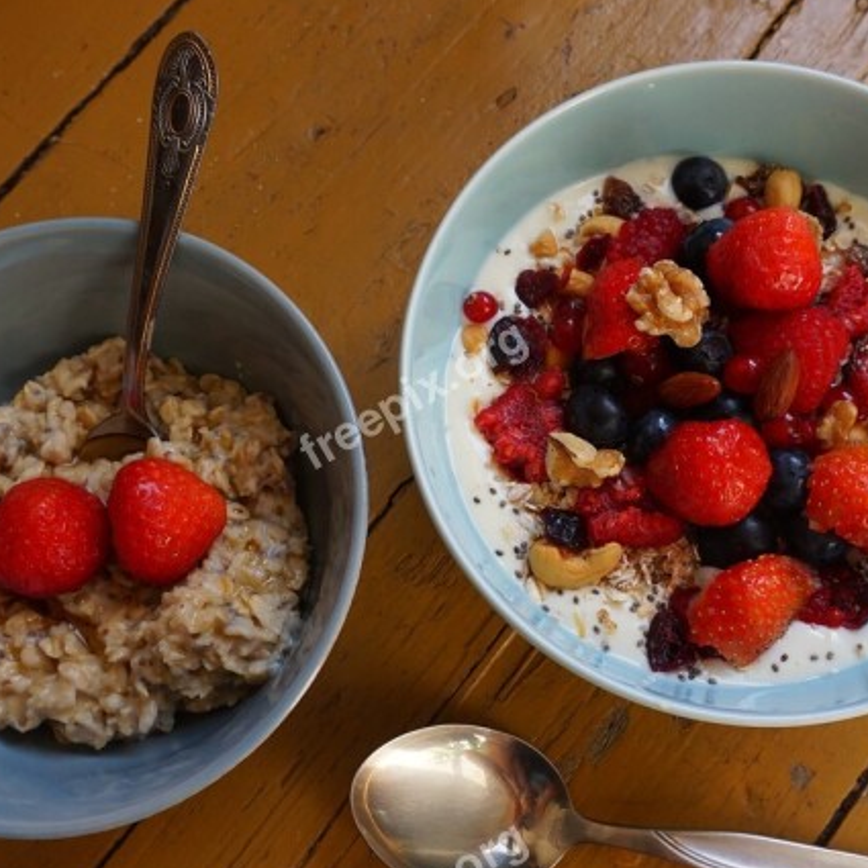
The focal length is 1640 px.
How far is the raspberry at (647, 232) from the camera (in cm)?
42.2
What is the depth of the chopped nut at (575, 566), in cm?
39.9
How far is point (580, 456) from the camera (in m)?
0.40
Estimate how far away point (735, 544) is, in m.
0.40
